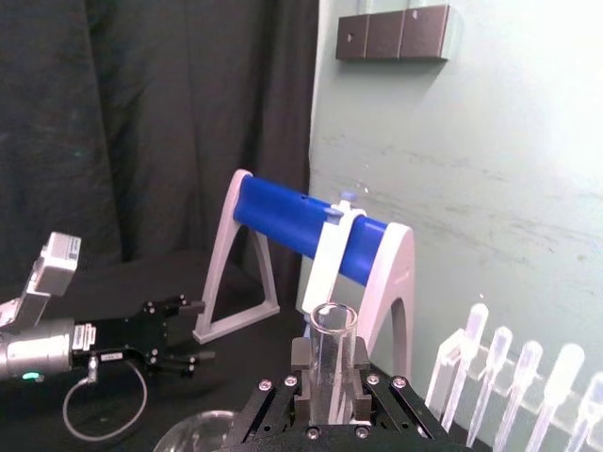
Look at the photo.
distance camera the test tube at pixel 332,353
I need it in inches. 5.2 in.
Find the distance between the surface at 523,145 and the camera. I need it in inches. 25.3 in.
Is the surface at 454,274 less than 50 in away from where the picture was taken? Yes.
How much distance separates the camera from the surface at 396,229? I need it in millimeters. 375 mm.
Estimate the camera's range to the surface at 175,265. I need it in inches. 33.6 in.
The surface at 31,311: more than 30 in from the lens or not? No.
